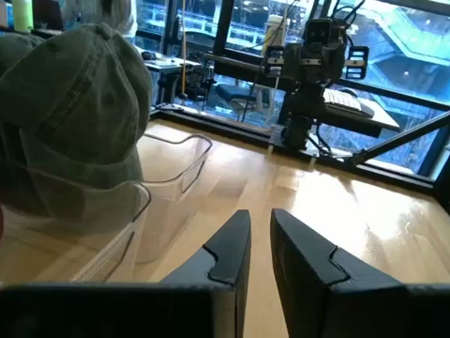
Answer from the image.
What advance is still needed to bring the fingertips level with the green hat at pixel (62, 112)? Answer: 18.3 centimetres.
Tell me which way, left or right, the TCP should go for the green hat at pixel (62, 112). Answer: Left.
